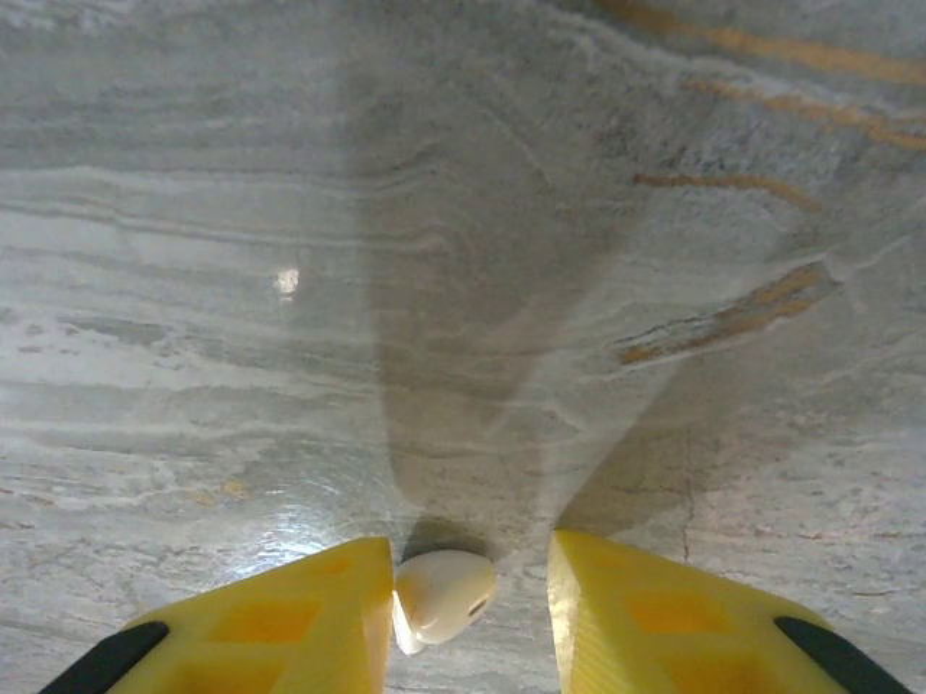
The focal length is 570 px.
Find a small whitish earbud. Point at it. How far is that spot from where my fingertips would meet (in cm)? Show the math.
Where the fingertips would meet: at (471, 561), depth ~ 9.3 cm
Small whitish earbud: at (444, 586), depth ~ 9.2 cm
Ahead = object depth - fingertip depth = 9.2 - 9.3 = -0.1 cm
Right of the fingertips ~ -0.4 cm
Down from the fingertips ~ 0.4 cm
Distance = sqrt(ahead**2 + right**2 + down**2) = sqrt((-0.1)**2 + (-0.4)**2 + 0.4**2) = 0.6 cm
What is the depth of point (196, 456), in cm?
8.8
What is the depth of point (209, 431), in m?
0.084
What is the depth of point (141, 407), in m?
0.082
